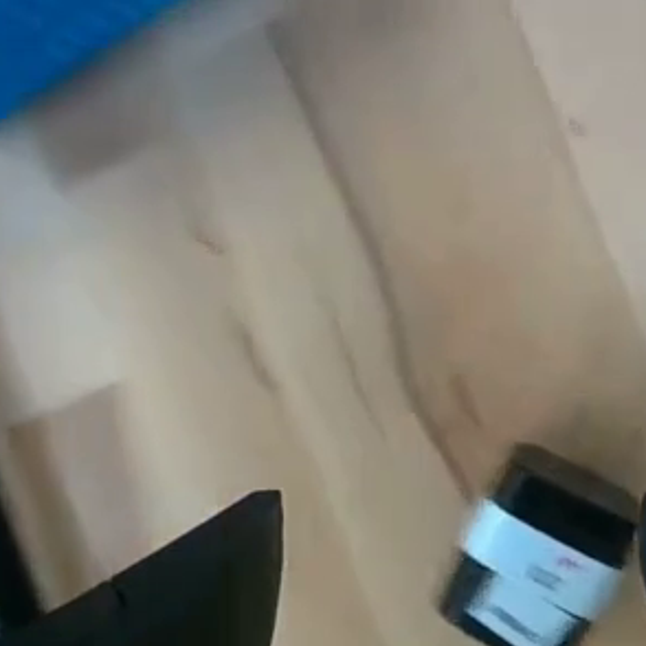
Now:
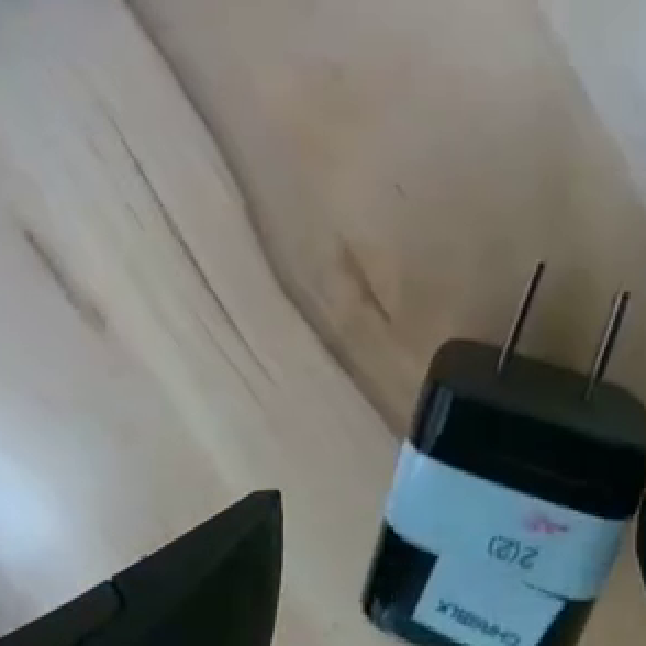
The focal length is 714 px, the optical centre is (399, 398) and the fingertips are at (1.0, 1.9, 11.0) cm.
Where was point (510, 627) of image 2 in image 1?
[535, 629]
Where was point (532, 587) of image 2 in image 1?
[554, 605]
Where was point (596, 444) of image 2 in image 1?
[609, 520]
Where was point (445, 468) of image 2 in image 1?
[512, 517]
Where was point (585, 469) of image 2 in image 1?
[600, 531]
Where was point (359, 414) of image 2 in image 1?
[443, 480]
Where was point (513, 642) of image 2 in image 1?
[536, 640]
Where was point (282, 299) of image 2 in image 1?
[405, 395]
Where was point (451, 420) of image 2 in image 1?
[521, 489]
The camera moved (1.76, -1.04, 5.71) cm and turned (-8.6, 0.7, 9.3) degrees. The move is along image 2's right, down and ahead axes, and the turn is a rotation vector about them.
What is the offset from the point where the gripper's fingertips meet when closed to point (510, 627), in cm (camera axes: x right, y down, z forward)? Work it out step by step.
Match in image 1: (535, 629)
Lens distortion: small
With the camera's turn undone = (535, 629) rotated by (8.6, -0.7, -9.3) degrees = (547, 492)
Parallax in y = 492 − 627 = -135 px
Pixels from centre = 492 − 398 = 94 px
Depth = (focal length × move down − pixels from centre × move ahead) / parallax = (714 × (-1.04) − 94 × 5.71) / (-135) = (-742.56 − 536.74) / (-135) = -1279.3 / (-135) = 9.5 cm
Right of the camera = (x − centre x) × depth / focal length = (510 − 399) × 9.5 / 714 = 1.5 cm
Down from the camera = (y − centre y) × depth / focal length = (627 − 398) × 9.5 / 714 = 3.0 cm
Offset = (right, down, depth) − fingertips = (1.5, 3.0, 9.5) − (1.0, 1.9, 11.0) = (0.5, 1.1, -1.5) cm
Between the fingers? yes
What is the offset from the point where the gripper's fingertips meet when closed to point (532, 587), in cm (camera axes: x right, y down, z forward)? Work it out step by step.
Match in image 1: (554, 605)
Lens distortion: small
With the camera's turn undone = (554, 605) rotated by (8.6, -0.7, -9.3) degrees = (563, 467)
Parallax in y = 467 − 587 = -120 px
Pixels from centre = 467 − 398 = 69 px
Depth = (focal length × move down − pixels from centre × move ahead) / parallax = (714 × (-1.04) − 69 × 5.71) / (-120) = (-742.56 − 393.99) / (-120) = -1136.55 / (-120) = 9.5 cm
Right of the camera = (x − centre x) × depth / focal length = (532 − 399) × 9.5 / 714 = 1.8 cm
Down from the camera = (y − centre y) × depth / focal length = (587 − 398) × 9.5 / 714 = 2.5 cm
Offset = (right, down, depth) − fingertips = (1.8, 2.5, 9.5) − (1.0, 1.9, 11.0) = (0.8, 0.6, -1.5) cm
Between the fingers? yes
